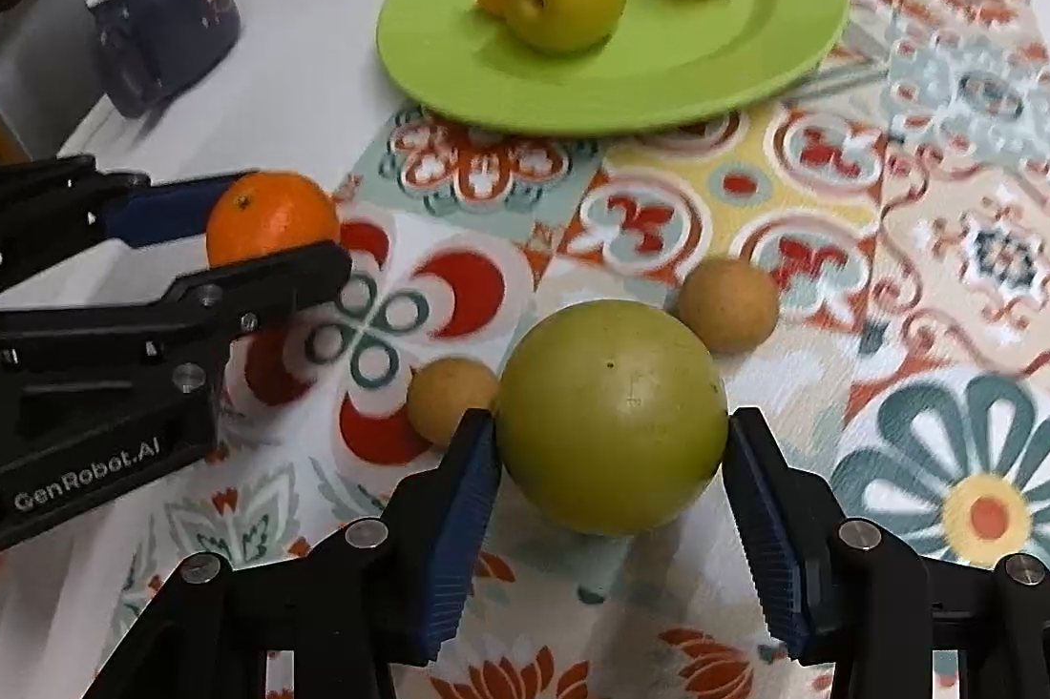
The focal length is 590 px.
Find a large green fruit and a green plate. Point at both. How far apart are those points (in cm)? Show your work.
Large green fruit: at (611, 397), depth ≈ 10.5 cm
Green plate: at (680, 56), depth ≈ 22.9 cm
Offset in the image plane ≈ 11.2 cm
Depth offset = 22.9 - 10.5 = 12.4 cm
Total distance = sqrt(offset in the image plane^2 + depth offset^2) = sqrt(11.2^2 + 12.4^2) = 16.7 cm
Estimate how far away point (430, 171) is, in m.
0.215
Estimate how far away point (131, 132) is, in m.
0.271
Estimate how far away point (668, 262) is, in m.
0.183
